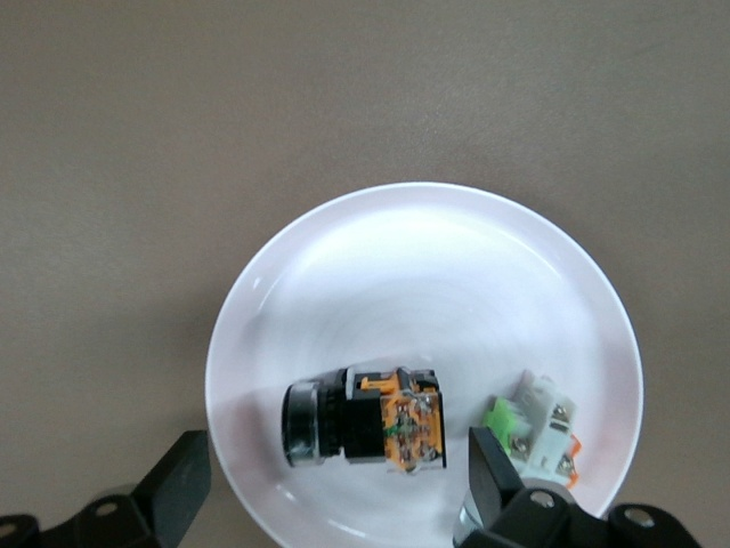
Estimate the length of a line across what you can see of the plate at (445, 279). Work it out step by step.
Real span ≈ 18.4 cm
Edge pixels: (207, 365), (640, 365)
Span in the image = 640 - 207 = 433 px
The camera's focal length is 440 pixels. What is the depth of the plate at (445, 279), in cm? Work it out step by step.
Depth = focal length × real span / span in the image = 440 × 18.4 / 433 = 18.7 cm
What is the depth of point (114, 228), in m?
0.21
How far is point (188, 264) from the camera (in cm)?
20.9
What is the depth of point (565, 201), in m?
0.19
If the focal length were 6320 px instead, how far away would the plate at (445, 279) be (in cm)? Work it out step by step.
Depth = focal length × real span / span in the image = 6320 × 18.4 / 433 = 268.6 cm
